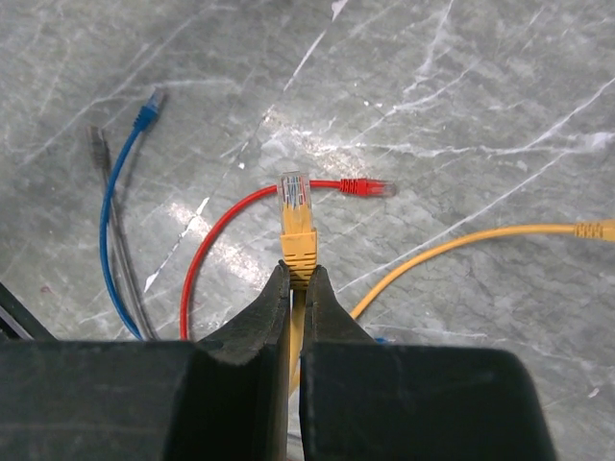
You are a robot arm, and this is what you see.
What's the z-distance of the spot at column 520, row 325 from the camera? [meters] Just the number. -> 0.286
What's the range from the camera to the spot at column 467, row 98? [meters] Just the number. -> 0.300
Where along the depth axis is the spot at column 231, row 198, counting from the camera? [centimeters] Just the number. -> 34.1
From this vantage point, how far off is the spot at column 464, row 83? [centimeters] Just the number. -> 30.1
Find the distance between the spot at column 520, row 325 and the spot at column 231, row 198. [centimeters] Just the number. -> 25.9
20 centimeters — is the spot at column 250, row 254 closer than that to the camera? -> no
